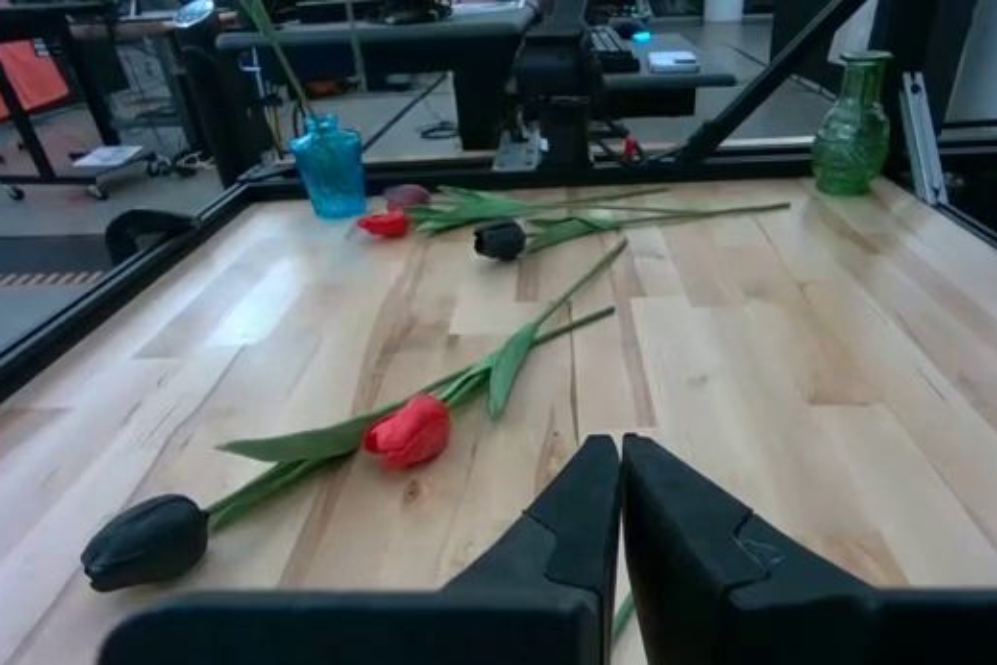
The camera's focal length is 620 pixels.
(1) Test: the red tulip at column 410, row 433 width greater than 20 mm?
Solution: Yep
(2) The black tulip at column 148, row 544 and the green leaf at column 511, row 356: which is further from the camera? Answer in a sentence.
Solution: For the black tulip at column 148, row 544 versus the green leaf at column 511, row 356, the deeper object is the green leaf.
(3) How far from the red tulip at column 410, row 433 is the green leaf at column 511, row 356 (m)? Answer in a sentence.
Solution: Measured point to point, the green leaf at column 511, row 356 and the red tulip at column 410, row 433 are 0.10 m apart.
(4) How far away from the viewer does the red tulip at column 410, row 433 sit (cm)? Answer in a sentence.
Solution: The distance between the lens and the red tulip at column 410, row 433 is 32 cm.
